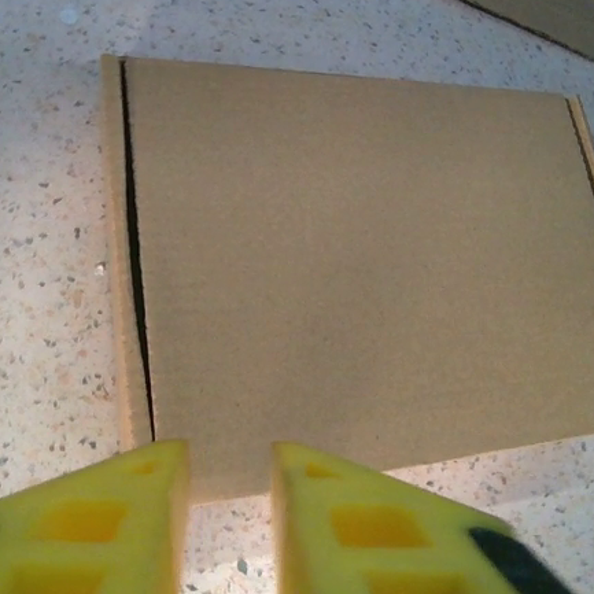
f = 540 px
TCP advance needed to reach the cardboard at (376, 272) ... 9.4 cm
